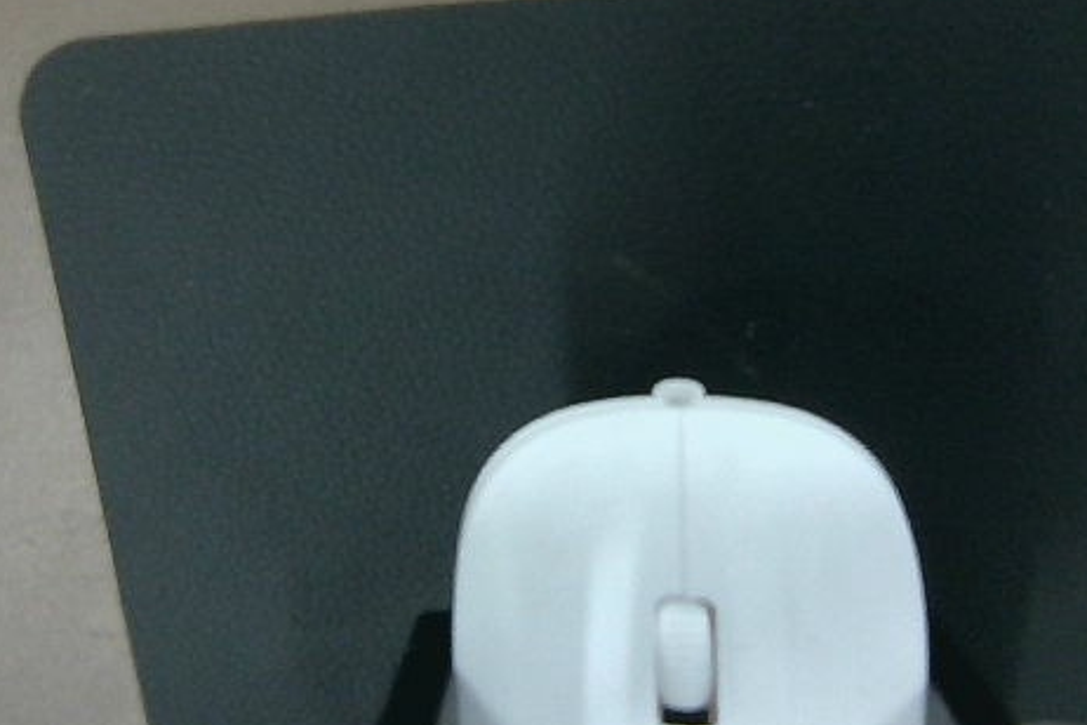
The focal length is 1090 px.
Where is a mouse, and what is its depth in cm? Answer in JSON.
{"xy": [690, 617], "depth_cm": 12.3}
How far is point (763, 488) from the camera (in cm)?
12.3
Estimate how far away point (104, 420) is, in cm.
16.6
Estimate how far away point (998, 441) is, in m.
0.16
